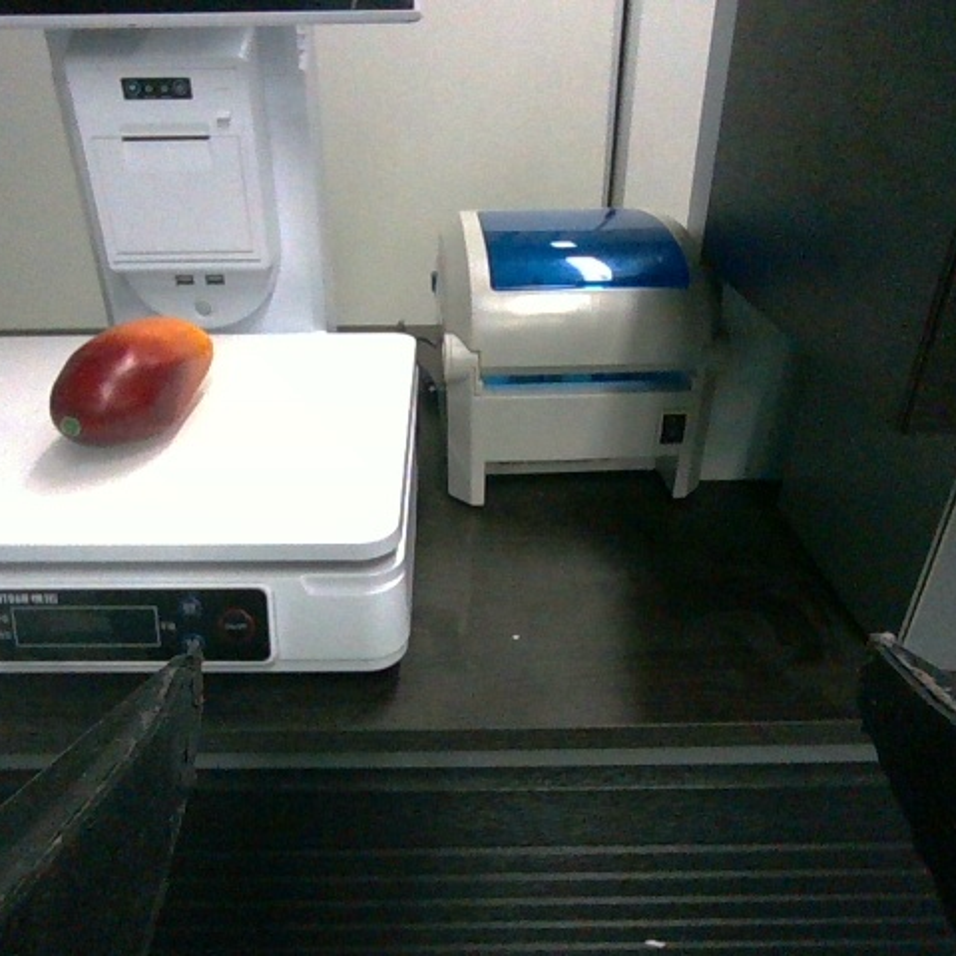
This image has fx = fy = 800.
Query: How far laterally do the gripper fingers have to travel to be aligned with the mango at pixel (128, 387)? (Unit: cm)
Result: 17.5cm to the left
Query: Along the approach axis only, how far from the fingertips to the mango at pixel (128, 387)? (Unit: cm)
Result: 30.0cm
